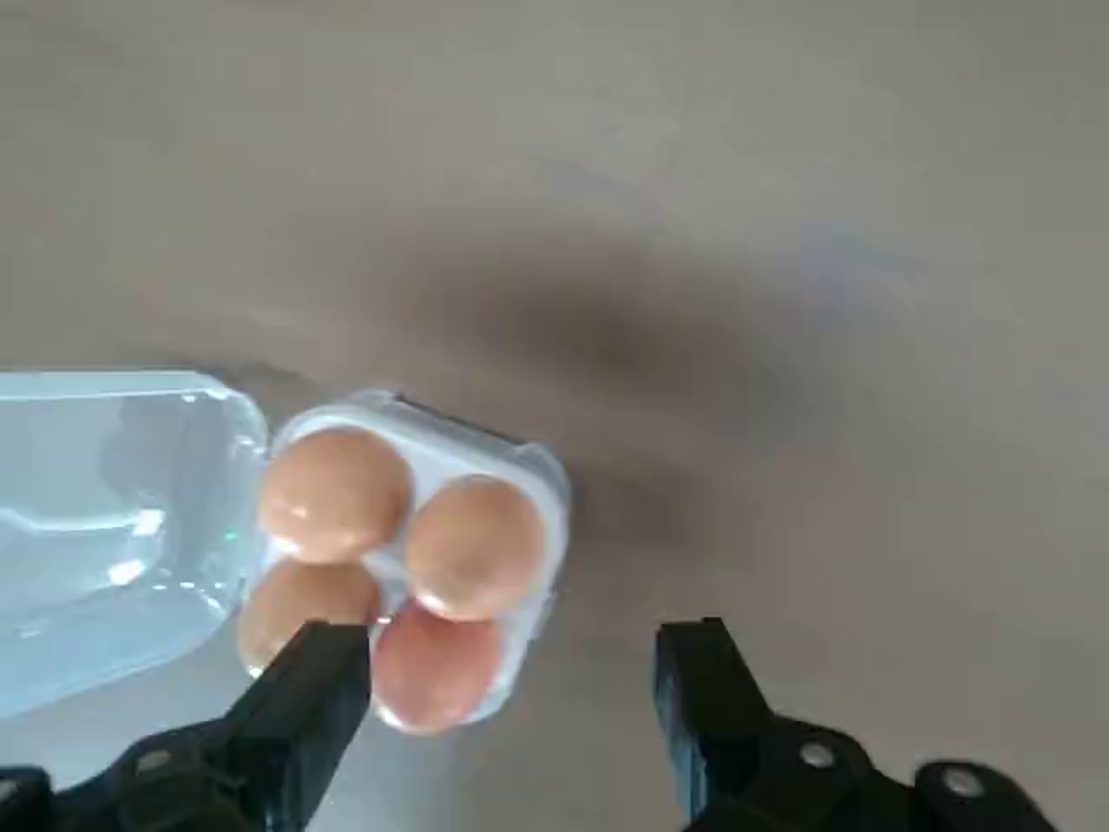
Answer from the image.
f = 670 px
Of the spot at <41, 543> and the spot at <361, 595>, the spot at <41, 543> is higher.
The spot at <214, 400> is 1.6 inches above the tabletop.
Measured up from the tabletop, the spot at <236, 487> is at 1.3 inches.
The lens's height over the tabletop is 9.1 inches.
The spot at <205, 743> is 6.4 inches above the tabletop.
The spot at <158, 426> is 1.7 inches above the tabletop.
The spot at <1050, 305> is 0.0 inches above the tabletop.
